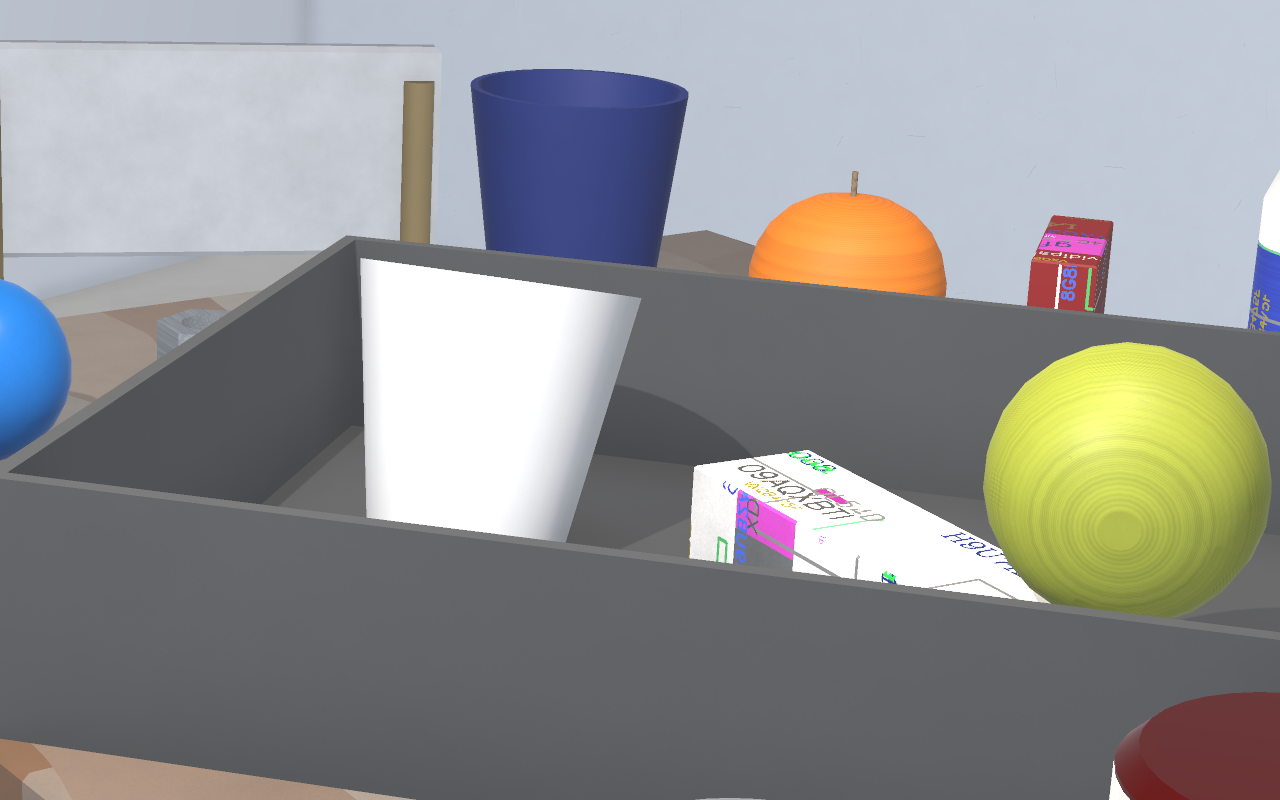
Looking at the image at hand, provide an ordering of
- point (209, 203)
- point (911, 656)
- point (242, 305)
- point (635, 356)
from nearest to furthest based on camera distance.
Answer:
point (911, 656) < point (242, 305) < point (635, 356) < point (209, 203)

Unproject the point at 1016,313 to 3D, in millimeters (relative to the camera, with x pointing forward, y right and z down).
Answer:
(923, 132, -30)

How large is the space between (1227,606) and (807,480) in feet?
0.478

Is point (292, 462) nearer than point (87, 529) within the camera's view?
No

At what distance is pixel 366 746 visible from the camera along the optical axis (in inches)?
27.22

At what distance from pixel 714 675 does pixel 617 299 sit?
0.193 metres

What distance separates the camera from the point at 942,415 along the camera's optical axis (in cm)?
93.9

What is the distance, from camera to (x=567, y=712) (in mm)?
676

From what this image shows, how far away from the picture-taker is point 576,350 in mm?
819

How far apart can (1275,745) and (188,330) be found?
0.639m

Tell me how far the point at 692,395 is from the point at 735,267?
1.059 ft

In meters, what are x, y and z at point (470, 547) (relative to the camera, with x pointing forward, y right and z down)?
(0.669, -0.043, 0.038)

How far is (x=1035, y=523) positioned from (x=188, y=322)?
0.468 meters

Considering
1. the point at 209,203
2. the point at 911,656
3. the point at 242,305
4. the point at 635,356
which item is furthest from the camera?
the point at 209,203

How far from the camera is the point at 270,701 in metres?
0.694

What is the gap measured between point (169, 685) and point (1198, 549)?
10.81 inches

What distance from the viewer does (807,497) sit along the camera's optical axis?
81.6cm

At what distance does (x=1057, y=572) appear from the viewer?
0.700 m

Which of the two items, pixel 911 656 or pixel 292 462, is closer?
pixel 911 656

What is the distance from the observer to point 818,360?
94.4 cm

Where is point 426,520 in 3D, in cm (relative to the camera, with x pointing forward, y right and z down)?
(82.2, -6.7, 3.8)

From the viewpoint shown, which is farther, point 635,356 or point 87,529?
point 635,356

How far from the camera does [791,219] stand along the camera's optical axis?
42.29 inches
